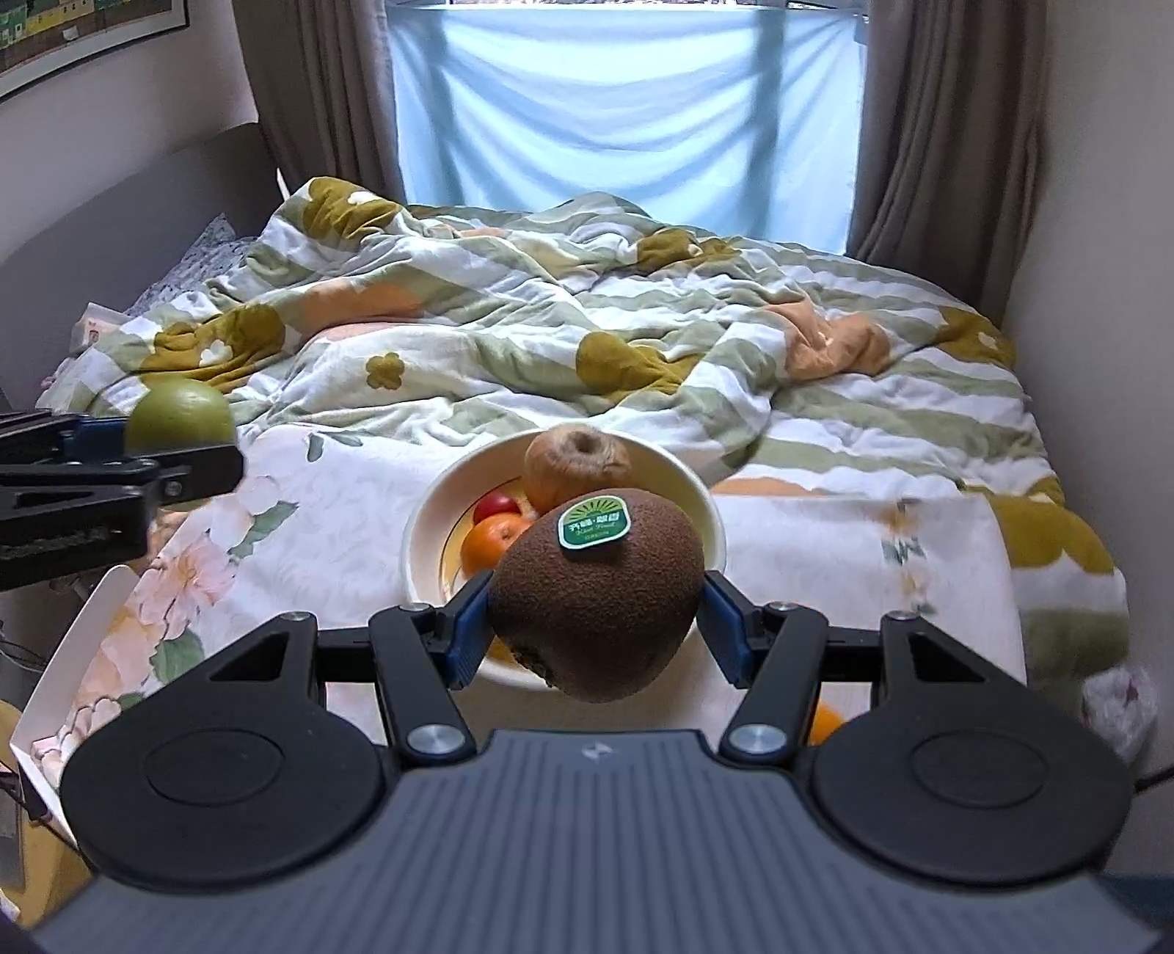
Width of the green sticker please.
16mm
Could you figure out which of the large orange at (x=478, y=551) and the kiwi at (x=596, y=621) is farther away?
The large orange
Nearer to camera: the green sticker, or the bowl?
The green sticker
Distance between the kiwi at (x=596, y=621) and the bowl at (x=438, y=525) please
264mm
